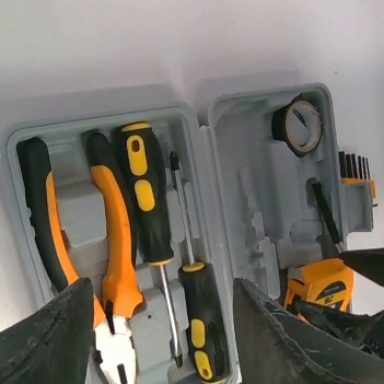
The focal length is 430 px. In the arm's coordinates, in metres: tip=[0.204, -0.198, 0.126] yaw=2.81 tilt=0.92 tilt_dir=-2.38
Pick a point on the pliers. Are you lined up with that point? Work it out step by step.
Pliers: at (112, 237)
Where the gripper would land if it went straight down: (73, 259)
Error right in the image: about 0.024 m
Error up in the image: about 0.011 m
Image right, in the arm's axes = (cos(yaw), sin(yaw)) = (cos(2.81), sin(2.81)) = (-0.946, 0.326)
Image up, in the arm's axes = (-sin(yaw), cos(yaw)) = (-0.326, -0.946)
Move = error right * image right + error up * image up = 0.024 * (-0.946, 0.326) + 0.011 * (-0.326, -0.946) = (-0.026, -0.003) m
Target = tip + move = (0.204, -0.198) + (-0.026, -0.003) = (0.178, -0.201) m
Distance to move = sqrt((-0.026)^2 + (-0.003)^2) = 0.026 m
Lined up (within 0.02 m)? 0.026 >= 0.02, so no
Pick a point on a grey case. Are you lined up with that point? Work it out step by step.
Grey case: at (246, 209)
Where the gripper would land if it went straight down: (73, 259)
Error right in the image: about 0.135 m
Error up in the image: about 0.024 m
Image right, in the arm's axes = (cos(yaw), sin(yaw)) = (cos(2.81), sin(2.81)) = (-0.946, 0.326)
Image up, in the arm's axes = (-sin(yaw), cos(yaw)) = (-0.326, -0.946)
Move = error right * image right + error up * image up = 0.135 * (-0.946, 0.326) + 0.024 * (-0.326, -0.946) = (-0.136, 0.021) m
Target = tip + move = (0.204, -0.198) + (-0.136, 0.021) = (0.068, -0.177) m
Distance to move = sqrt((-0.136)^2 + 0.021^2) = 0.138 m
Lined up (within 0.02 m)? 0.138 >= 0.02, so no
